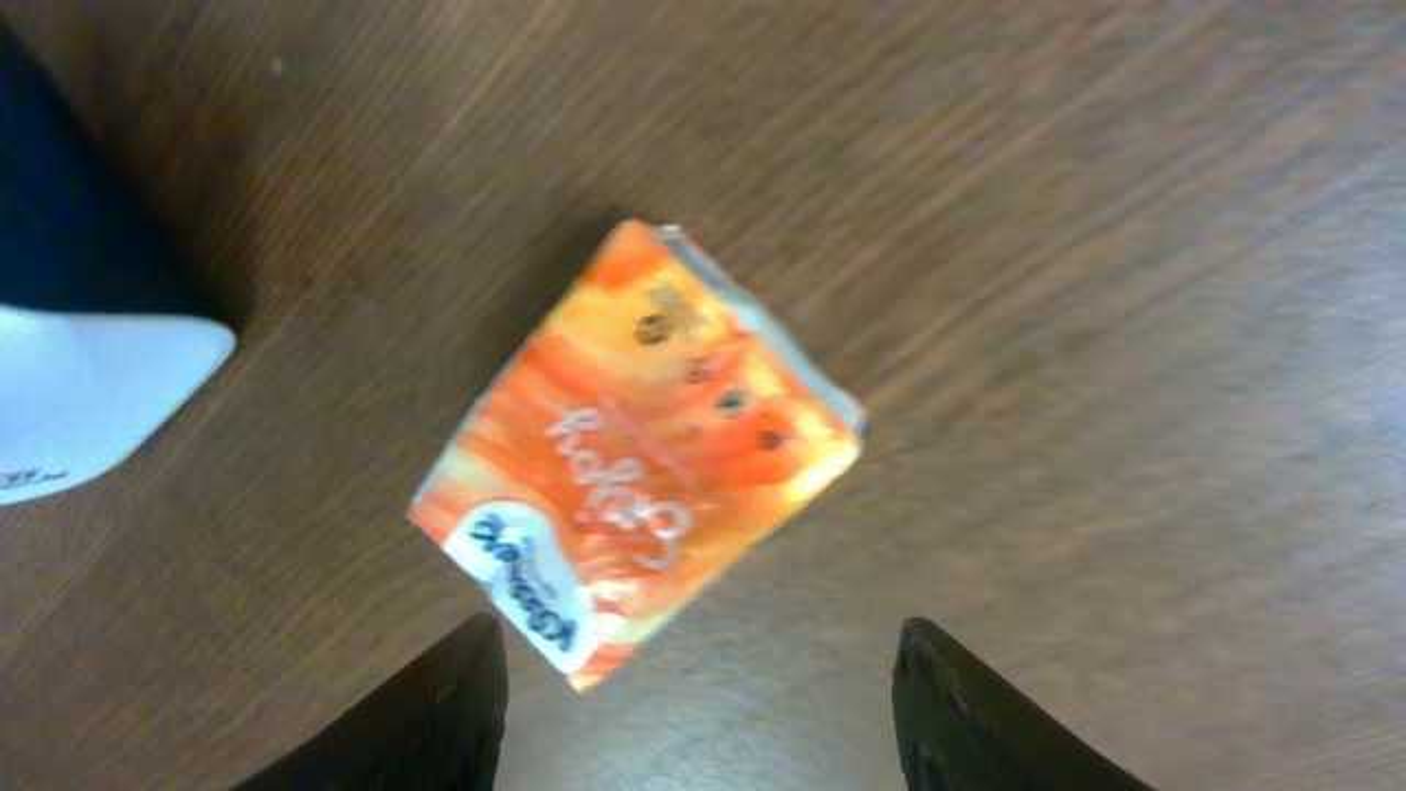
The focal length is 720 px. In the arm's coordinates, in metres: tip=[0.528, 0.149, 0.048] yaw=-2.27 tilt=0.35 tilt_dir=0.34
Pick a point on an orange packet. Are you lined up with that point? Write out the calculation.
Orange packet: pixel (662, 429)
Going straight down, the gripper lands at: (745, 559)
Gap right in the picture ≈ -0.014 m
Gap up in the picture ≈ 0.022 m
Picture right, in the arm's axes = (cos(yaw), sin(yaw)) = (cos(-2.27), sin(-2.27)) = (-0.644, -0.765)
Picture up, in the arm's axes = (-sin(yaw), cos(yaw)) = (0.765, -0.644)
Move = gap right × picture right + gap up × picture up = -0.014 × (-0.644, -0.765) + 0.022 × (0.765, -0.644) = (0.026, -0.003) m
Target = tip + move = (0.528, 0.149) + (0.026, -0.003) = (0.554, 0.146) m
Distance to move = √(0.026² + (-0.003)²) = 0.026 m
Lined up (within 0.02 m)? 0.026 ≥ 0.02, so no
